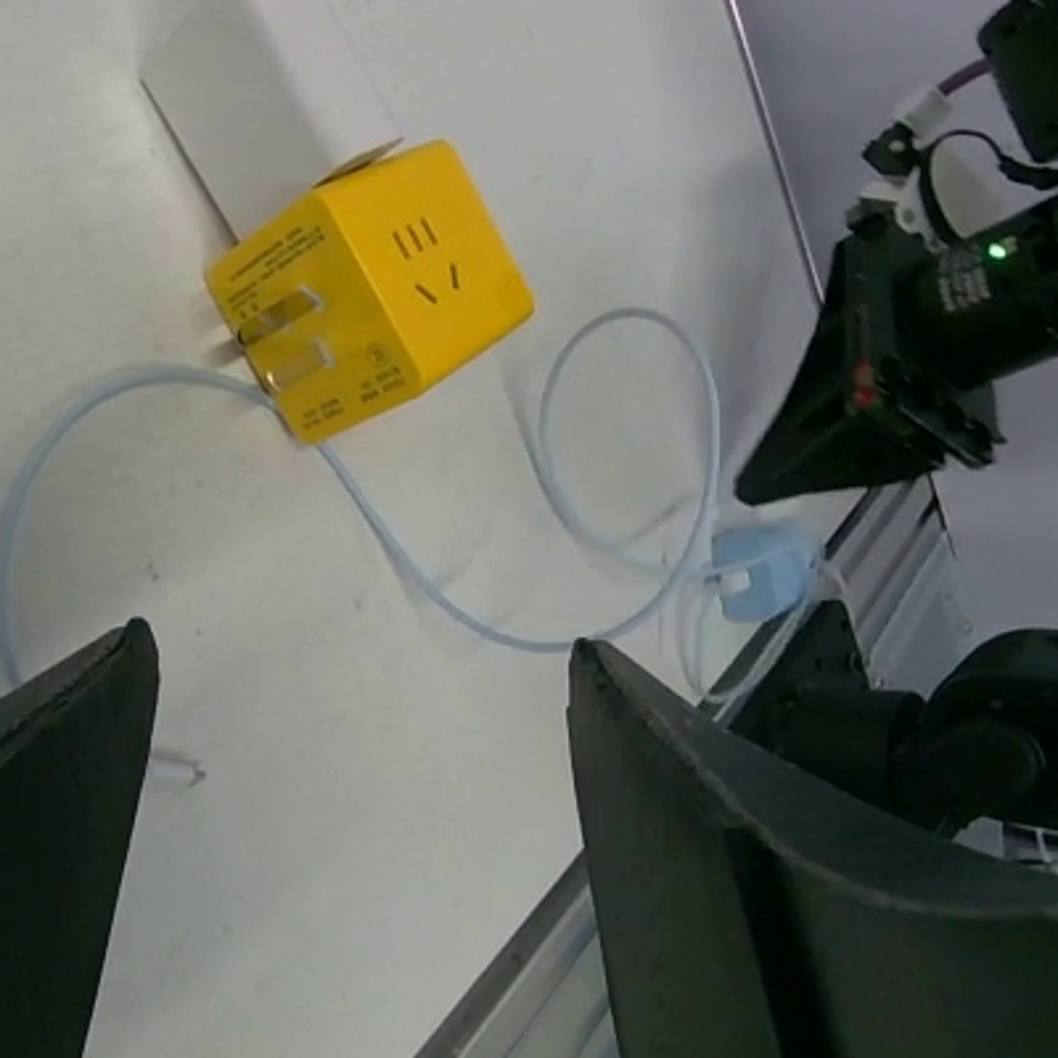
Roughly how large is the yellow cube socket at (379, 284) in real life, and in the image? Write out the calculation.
Real size ≈ 8.1 cm
Edges: (247, 355), (494, 223)
Size in the image = √((494 - 247)² + (355 - 223)²) = 280 px
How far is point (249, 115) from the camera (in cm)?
27.5
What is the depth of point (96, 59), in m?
0.286
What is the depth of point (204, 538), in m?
0.296
